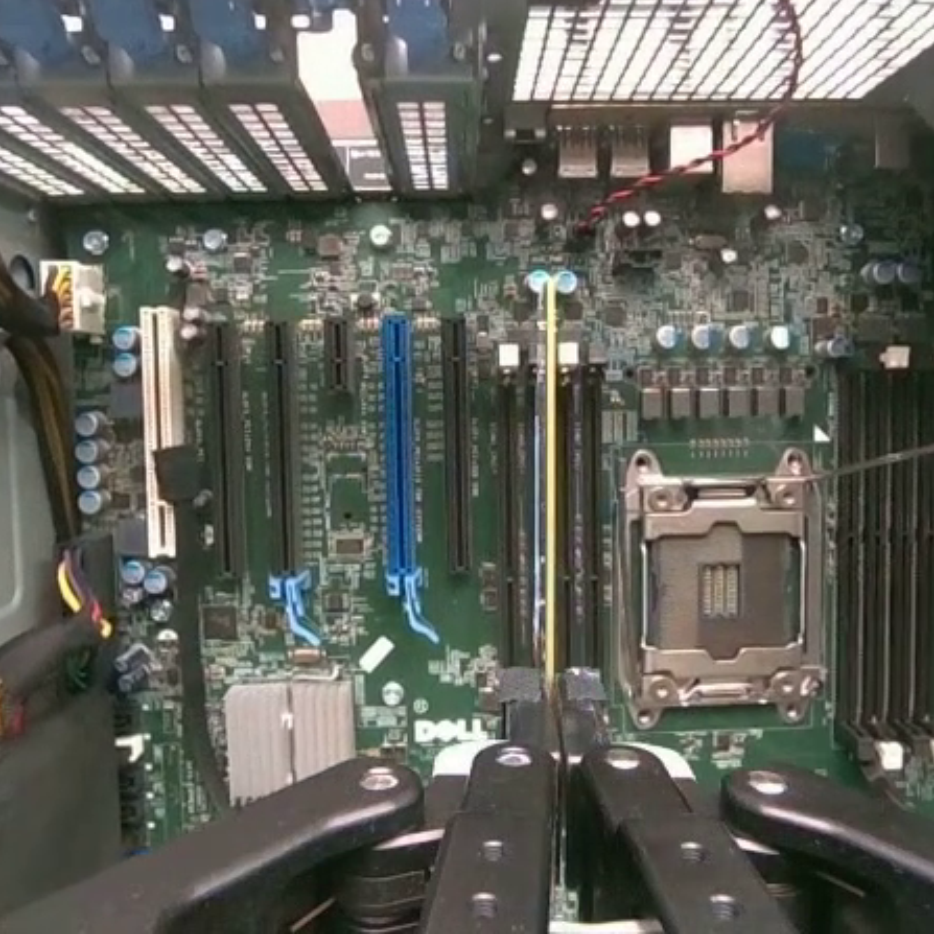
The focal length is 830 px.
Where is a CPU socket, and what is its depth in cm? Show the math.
Pixel: (719, 625)
Endpoints: (717, 478), (720, 706)
Size in the image = √((720 − 717)² + (706 − 478)²) = 228 px
Actual size ≈ 8.4 cm
Distance = focal length × actual size / size in the image = 830 × 8.4 / 228 = 30.6 cm
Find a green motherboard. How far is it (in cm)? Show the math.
Pixel: (742, 329)
Endpoints: (89, 521), (888, 450)
Size in the image = √((888 − 89)² + (521 − 450)²) = 802 px
Actual size ≈ 29.3 cm
Distance = focal length × actual size / size in the image = 830 × 29.3 / 802 = 30.3 cm
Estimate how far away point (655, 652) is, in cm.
30.0
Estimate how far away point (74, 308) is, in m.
0.268
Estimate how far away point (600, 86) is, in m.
0.247
